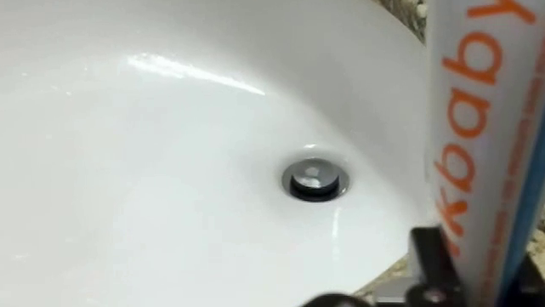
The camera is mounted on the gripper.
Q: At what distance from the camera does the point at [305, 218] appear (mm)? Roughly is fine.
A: By my estimate, the point at [305, 218] is 440 millimeters from the camera.
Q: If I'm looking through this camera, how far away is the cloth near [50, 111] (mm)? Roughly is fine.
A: This photo doesn't show any cloth.
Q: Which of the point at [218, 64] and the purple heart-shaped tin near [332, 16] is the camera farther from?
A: I can't answer that: there isn't a purple heart-shaped tin in the photo.
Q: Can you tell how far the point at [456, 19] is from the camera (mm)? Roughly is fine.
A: The point at [456, 19] lies at roughly 111 millimeters from the camera.
